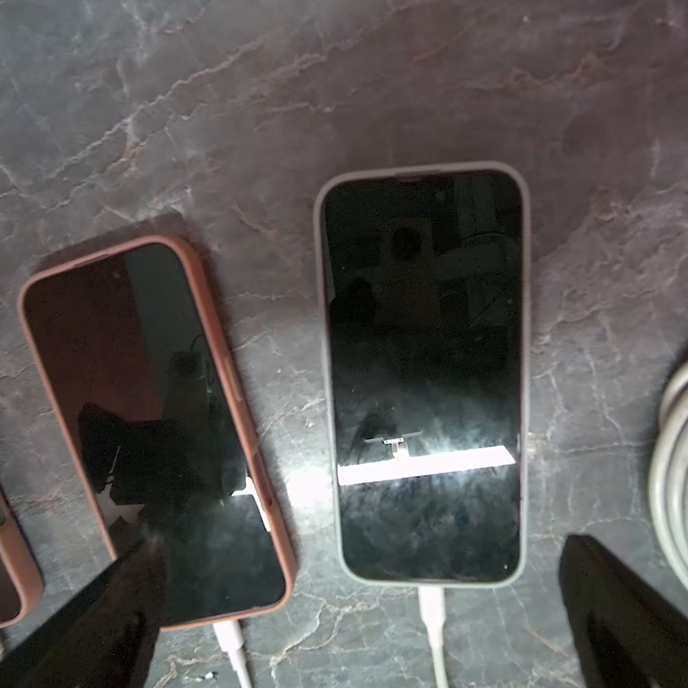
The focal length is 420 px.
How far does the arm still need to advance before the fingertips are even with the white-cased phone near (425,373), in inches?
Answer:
2.7 in
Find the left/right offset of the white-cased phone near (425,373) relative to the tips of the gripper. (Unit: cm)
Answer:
2.4 cm to the right
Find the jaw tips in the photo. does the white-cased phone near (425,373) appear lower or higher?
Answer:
higher
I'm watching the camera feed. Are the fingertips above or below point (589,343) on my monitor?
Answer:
below
